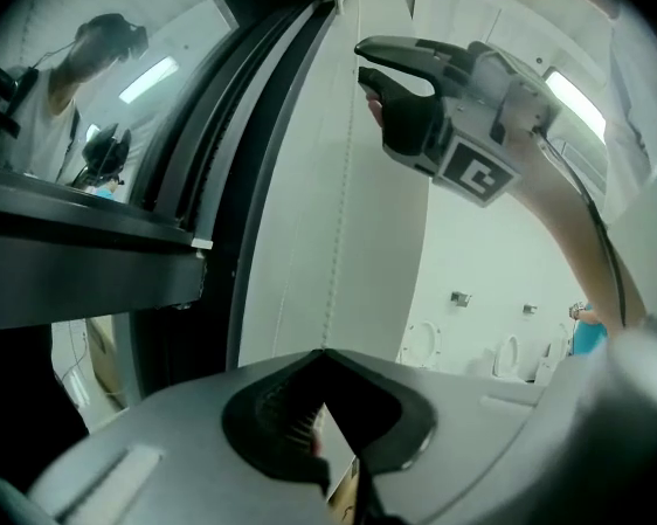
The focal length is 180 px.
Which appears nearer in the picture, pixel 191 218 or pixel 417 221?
pixel 191 218

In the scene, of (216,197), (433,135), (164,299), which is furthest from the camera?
(216,197)

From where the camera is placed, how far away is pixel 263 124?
215 mm

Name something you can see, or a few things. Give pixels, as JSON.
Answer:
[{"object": "chain", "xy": [336, 261]}]

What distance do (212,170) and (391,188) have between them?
23.1 centimetres

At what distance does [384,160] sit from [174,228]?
274 mm

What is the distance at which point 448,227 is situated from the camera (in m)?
1.768

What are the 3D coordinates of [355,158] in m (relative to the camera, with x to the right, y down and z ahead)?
(0.039, -0.147, 0.227)

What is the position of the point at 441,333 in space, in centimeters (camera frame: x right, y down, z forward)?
(123.7, 77.6, 166.5)

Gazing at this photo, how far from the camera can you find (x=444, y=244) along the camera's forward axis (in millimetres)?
1766

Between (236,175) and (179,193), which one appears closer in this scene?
(179,193)

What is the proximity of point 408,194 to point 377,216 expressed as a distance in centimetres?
5.9

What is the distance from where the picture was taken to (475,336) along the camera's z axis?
1.615 meters

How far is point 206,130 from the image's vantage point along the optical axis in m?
0.173

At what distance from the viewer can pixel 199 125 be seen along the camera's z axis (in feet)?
0.568

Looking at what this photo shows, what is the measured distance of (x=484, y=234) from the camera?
1.703 metres

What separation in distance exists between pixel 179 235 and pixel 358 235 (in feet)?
0.707

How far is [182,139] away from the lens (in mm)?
174
